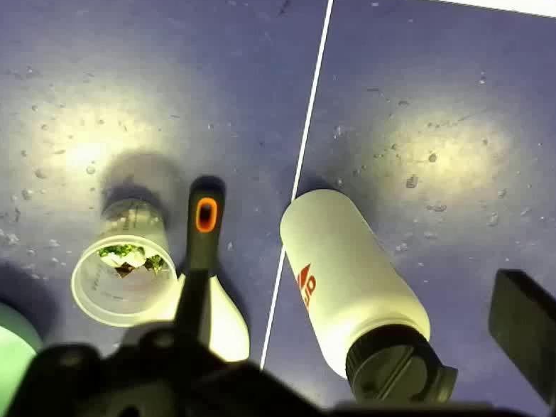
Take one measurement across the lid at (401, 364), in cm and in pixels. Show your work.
True size ≈ 6.9 cm
Opposite edges: (346, 364), (442, 364)
Size in pixels = 442 - 346 = 96 px
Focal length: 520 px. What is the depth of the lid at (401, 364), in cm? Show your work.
Depth = focal length * true size / size in pixels = 520 * 6.9 / 96 = 37.4 cm
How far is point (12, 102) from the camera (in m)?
0.486
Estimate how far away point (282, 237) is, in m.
0.578
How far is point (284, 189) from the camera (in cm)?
56.7
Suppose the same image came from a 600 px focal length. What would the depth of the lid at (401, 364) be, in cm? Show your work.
Depth = focal length * true size / size in pixels = 600 * 6.9 / 96 = 43.1 cm
